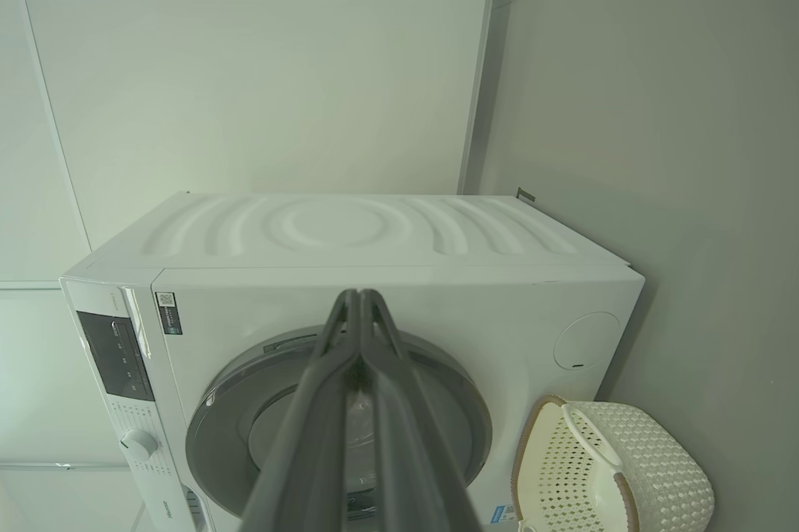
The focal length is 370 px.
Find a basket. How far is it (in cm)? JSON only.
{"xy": [619, 452], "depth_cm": 45.0}
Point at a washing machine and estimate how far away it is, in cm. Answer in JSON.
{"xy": [206, 291], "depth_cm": 45.3}
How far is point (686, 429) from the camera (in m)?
0.478
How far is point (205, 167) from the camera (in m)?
1.045
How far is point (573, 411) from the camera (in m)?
0.521
